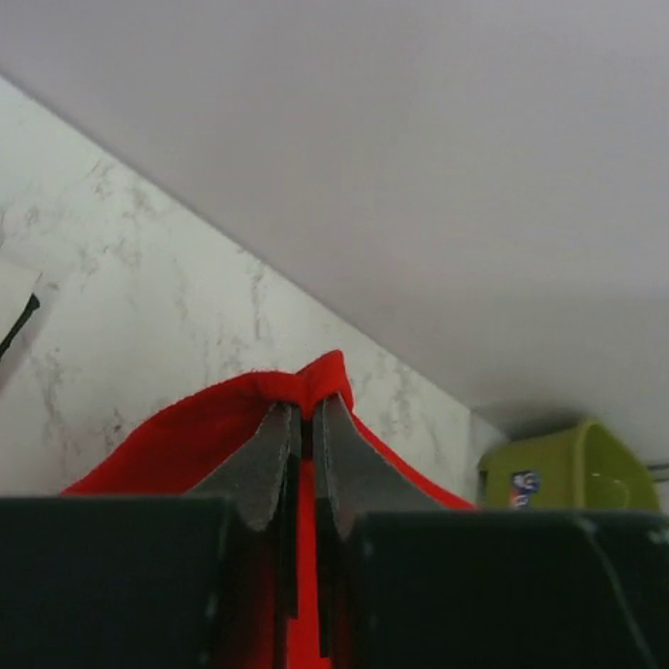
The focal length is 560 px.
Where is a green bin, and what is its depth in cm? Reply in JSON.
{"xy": [580, 466], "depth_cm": 70.9}
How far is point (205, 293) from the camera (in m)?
0.625
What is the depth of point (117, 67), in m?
0.507
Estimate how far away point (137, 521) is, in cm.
3.4
